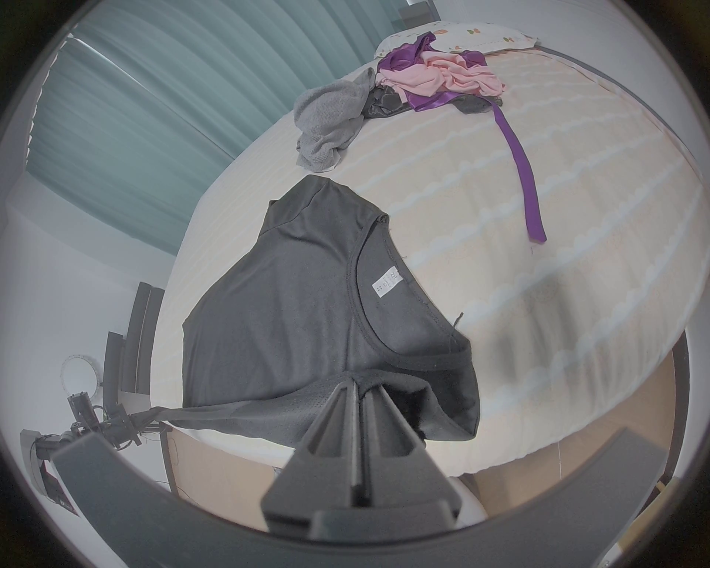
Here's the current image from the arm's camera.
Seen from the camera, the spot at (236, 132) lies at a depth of 1.058 m.
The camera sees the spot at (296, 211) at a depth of 0.305 m.
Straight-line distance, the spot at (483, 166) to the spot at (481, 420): 0.278 m.
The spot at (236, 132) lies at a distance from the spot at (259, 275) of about 1.531 m.
